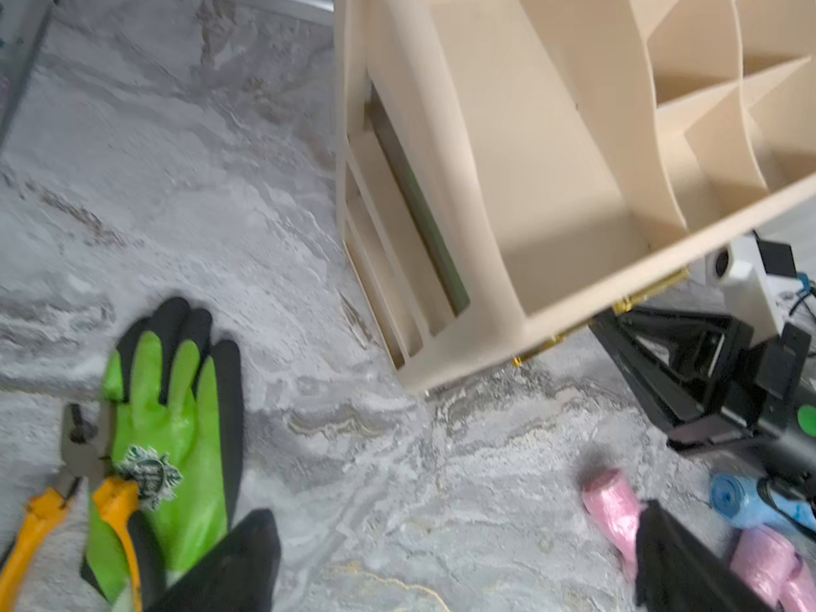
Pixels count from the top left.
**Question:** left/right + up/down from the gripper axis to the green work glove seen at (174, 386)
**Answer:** left 8.2 inches; down 4.5 inches

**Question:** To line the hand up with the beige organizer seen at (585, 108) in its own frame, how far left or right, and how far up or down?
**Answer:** right 2.2 inches; up 2.7 inches

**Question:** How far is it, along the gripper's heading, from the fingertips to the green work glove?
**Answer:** around 7.5 inches

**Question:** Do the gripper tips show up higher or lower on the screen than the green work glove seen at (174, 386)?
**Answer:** lower

